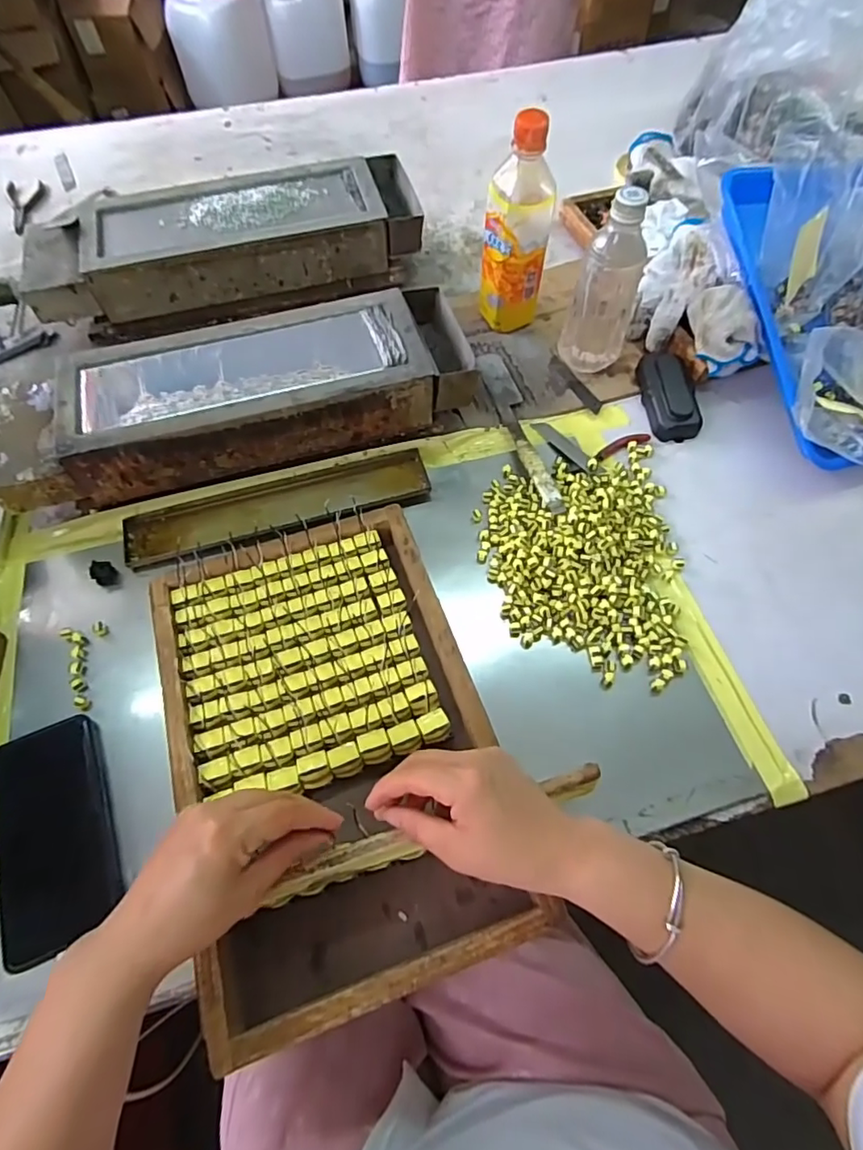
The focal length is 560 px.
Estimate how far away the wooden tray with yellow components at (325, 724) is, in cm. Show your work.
Edge pixels: (220, 554), (383, 1005)
Real size ~ 36.8 cm
Apparent size = sqrt((383 - 220)**2 + (1005 - 554)**2) = 480 px
Depth = focal length * real size / apparent size = 560 * 36.8 / 480 = 42.9 cm
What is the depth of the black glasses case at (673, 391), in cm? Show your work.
Edge pixels: (656, 352), (679, 443)
Real size ~ 10.3 cm
Apparent size = sqrt((679 - 656)**2 + (443 - 352)**2) = 94 px
Depth = focal length * real size / apparent size = 560 * 10.3 / 94 = 61.4 cm
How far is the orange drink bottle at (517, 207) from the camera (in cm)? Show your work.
Edge pixels: (532, 108), (506, 333)
Real size ~ 24.4 cm
Apparent size = sqrt((532 - 506)**2 + (333 - 108)**2) = 226 px
Depth = focal length * real size / apparent size = 560 * 24.4 / 226 = 60.5 cm
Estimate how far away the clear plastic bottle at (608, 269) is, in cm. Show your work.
Edge pixels: (639, 187), (582, 375)
Real size ~ 20.4 cm
Apparent size = sqrt((639 - 582)**2 + (375 - 187)**2) = 196 px
Depth = focal length * real size / apparent size = 560 * 20.4 / 196 = 58.3 cm
